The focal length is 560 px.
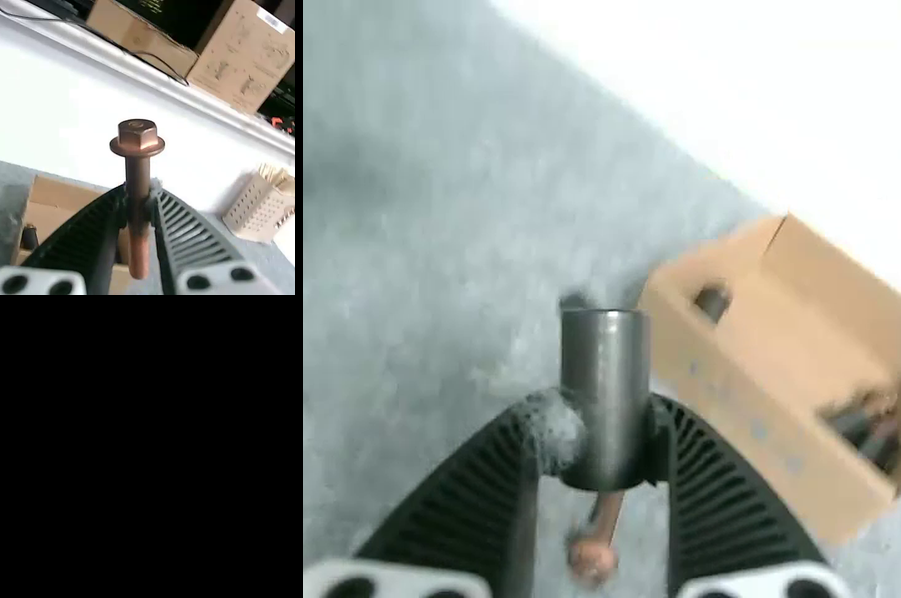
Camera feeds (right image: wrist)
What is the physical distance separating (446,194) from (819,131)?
0.289 m

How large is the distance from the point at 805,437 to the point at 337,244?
0.270 metres

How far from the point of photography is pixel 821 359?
370 mm

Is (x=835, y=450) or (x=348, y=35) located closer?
(x=835, y=450)

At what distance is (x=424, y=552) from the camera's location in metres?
0.081

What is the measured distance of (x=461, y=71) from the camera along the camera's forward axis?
0.521m

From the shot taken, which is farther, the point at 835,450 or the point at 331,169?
the point at 331,169

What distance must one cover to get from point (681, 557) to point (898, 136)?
0.412 metres

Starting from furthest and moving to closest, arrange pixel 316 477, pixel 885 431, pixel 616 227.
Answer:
pixel 616 227
pixel 885 431
pixel 316 477

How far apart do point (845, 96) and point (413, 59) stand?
1.208 feet

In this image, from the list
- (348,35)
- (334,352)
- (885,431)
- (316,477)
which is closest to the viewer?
(316,477)

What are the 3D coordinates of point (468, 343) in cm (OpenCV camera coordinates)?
(-7.1, 2.3, 30.2)

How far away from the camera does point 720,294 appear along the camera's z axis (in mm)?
356

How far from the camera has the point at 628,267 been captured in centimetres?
38.5

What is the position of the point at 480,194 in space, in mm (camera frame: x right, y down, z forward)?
(-84, -72, 397)

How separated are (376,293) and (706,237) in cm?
24.6

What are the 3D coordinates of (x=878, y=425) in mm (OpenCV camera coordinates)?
(158, 73, 316)

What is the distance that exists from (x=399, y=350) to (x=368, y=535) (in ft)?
0.303

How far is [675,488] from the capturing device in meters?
0.096

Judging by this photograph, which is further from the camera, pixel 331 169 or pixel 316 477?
pixel 331 169

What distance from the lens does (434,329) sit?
302 mm

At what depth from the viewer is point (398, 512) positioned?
0.086 meters

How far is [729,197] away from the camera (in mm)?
496
